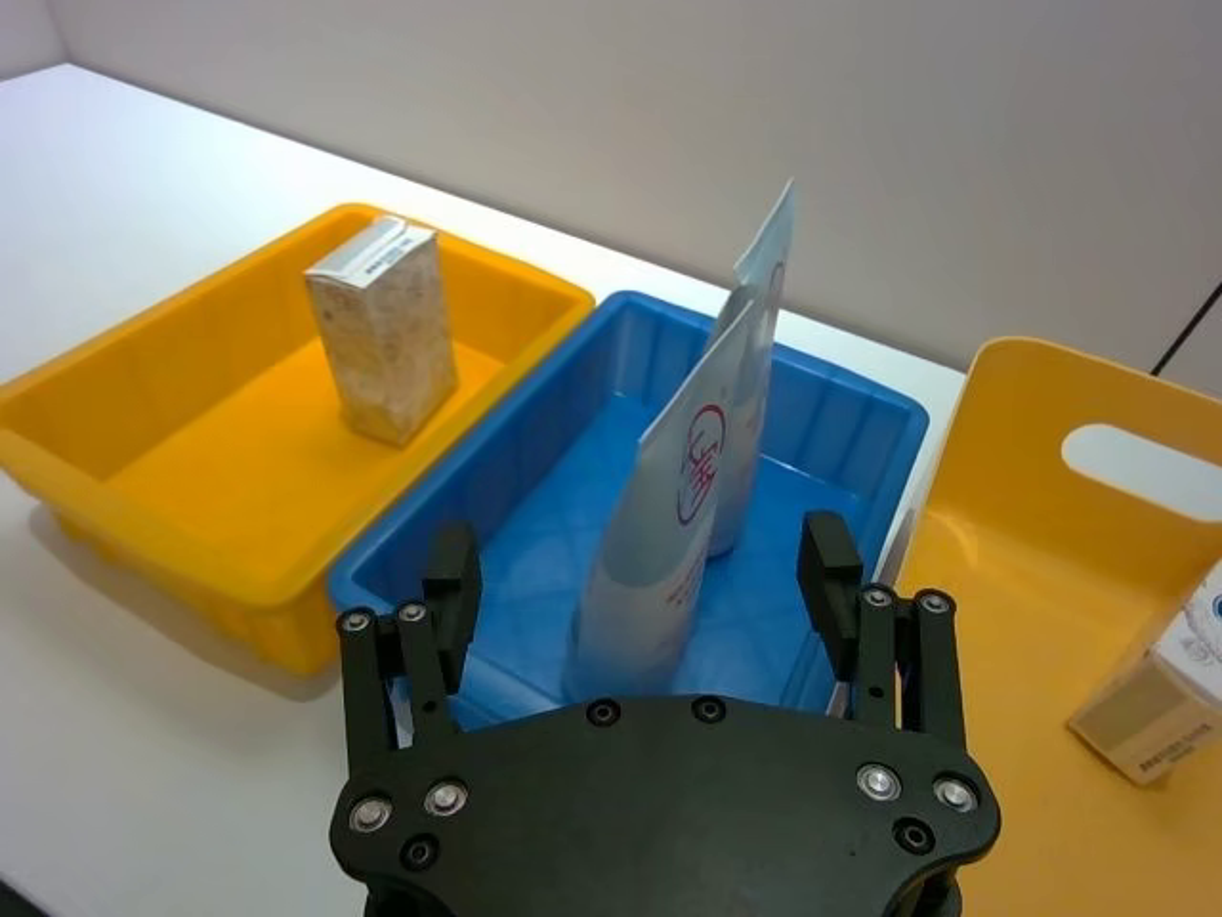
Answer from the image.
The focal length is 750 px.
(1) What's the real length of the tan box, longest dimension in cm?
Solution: Around 10.9 centimeters, longest side.
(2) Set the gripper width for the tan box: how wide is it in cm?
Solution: I'd say 6.6 centimeters.
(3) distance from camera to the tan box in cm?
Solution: Roughly 35.1 centimeters.
